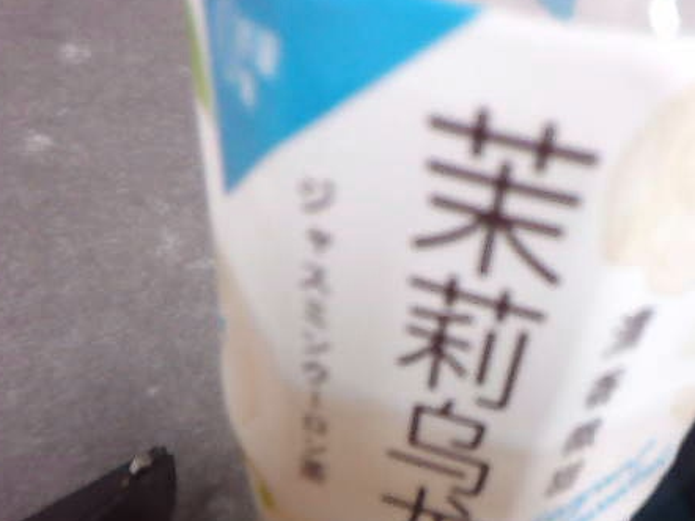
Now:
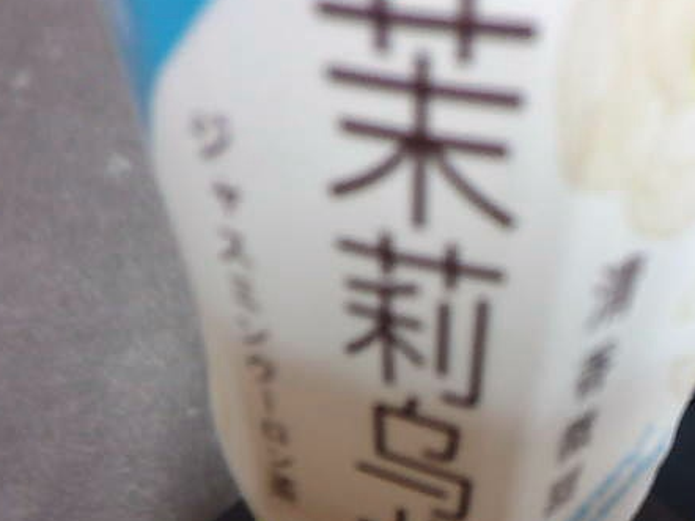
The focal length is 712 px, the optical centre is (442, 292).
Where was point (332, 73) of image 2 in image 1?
moved
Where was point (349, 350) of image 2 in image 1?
moved
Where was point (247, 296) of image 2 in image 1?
moved
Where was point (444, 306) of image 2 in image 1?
moved
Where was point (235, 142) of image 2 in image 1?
moved
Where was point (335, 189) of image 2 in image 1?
moved
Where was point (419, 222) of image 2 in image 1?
moved
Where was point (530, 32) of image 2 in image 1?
moved
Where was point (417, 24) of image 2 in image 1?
moved
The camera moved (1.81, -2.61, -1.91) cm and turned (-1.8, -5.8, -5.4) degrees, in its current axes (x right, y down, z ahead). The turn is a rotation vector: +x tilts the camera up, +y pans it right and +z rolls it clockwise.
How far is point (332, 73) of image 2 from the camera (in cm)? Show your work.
In image 1: it moved, so can't triangulate
Estimated depth ≈ 4.3 cm
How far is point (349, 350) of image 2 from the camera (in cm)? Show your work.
In image 1: it moved, so can't triangulate
Estimated depth ≈ 5.6 cm
